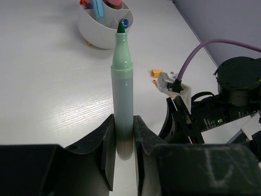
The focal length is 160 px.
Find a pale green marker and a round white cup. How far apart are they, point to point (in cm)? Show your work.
Pale green marker: at (122, 81), depth ≈ 10.3 cm
Round white cup: at (98, 34), depth ≈ 41.9 cm
Offset across the image ≈ 18.1 cm
Depth offset = 41.9 - 10.3 = 31.6 cm
Distance = sqrt(offset across the image^2 + depth offset^2) = sqrt(18.1^2 + 31.6^2) = 36.4 cm
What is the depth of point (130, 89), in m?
0.108
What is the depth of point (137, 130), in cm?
10.2
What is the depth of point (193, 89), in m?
0.589
